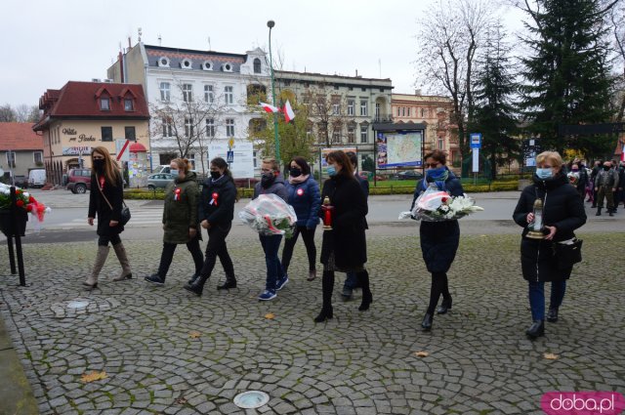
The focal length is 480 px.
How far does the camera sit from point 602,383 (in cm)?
372

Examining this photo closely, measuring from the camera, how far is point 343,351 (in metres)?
4.43

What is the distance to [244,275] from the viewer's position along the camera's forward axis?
762 cm

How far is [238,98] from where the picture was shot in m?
53.4

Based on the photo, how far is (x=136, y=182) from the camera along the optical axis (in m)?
40.0

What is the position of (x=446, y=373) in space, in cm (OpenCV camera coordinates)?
(110, 136, 393)

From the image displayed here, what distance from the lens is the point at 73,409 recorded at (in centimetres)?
342

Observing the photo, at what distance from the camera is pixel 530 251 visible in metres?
4.73

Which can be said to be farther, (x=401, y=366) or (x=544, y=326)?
(x=544, y=326)

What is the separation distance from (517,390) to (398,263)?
15.9ft

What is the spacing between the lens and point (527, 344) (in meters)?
4.54

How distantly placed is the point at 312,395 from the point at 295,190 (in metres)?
3.81

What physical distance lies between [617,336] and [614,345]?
29cm

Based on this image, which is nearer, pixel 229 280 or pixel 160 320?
pixel 160 320

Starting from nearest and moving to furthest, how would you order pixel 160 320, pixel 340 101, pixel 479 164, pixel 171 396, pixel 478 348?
pixel 171 396, pixel 478 348, pixel 160 320, pixel 479 164, pixel 340 101

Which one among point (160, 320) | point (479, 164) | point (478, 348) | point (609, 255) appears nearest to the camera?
point (478, 348)

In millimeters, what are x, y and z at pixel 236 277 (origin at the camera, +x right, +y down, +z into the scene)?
(-1182, 1098, 7492)

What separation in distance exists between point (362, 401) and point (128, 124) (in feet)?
163

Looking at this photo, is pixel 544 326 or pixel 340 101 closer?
pixel 544 326

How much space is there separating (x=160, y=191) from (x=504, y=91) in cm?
2581

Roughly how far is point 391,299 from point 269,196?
2.04 metres

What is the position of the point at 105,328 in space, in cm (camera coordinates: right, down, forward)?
(-219, 128, 508)

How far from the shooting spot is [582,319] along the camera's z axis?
5242mm
